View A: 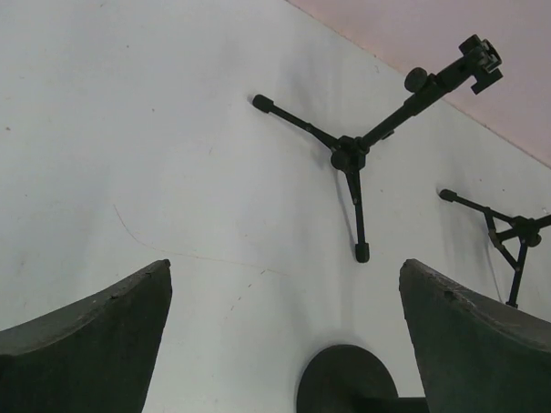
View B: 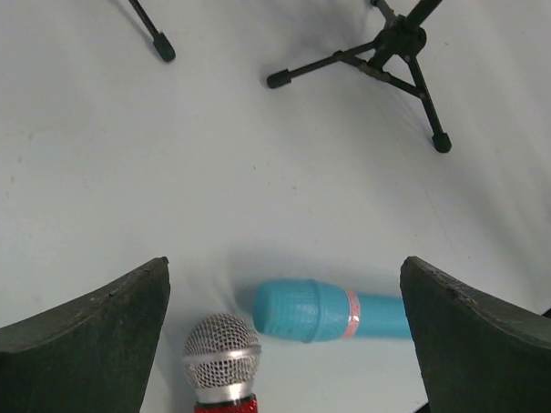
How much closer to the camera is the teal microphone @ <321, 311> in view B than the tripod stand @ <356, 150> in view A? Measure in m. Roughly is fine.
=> 0.17 m
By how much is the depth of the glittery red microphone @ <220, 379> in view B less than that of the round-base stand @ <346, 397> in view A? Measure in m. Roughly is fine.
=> 0.12 m
